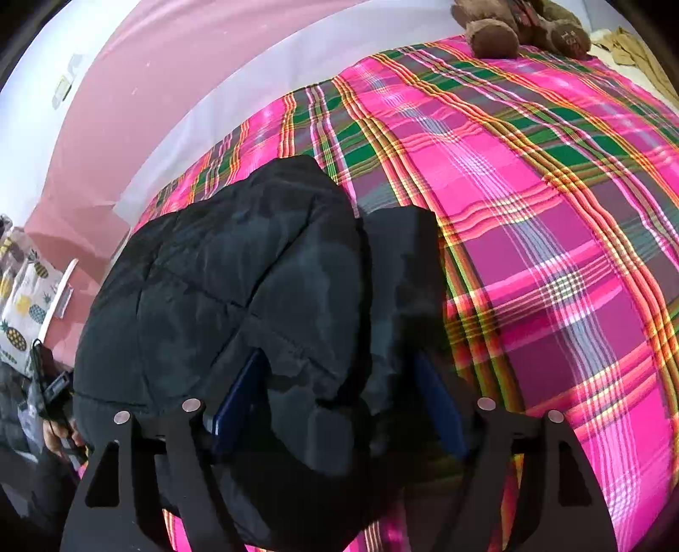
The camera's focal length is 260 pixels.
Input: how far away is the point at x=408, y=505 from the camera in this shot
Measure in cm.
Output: 8.9 cm.
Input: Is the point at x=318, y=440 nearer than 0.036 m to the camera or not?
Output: No.
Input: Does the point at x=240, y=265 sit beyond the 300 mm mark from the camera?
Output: No.
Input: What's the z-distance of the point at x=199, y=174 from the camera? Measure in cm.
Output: 56.4 cm.
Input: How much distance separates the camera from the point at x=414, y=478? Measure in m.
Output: 0.094 m.
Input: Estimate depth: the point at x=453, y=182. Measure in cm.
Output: 18.6 cm.
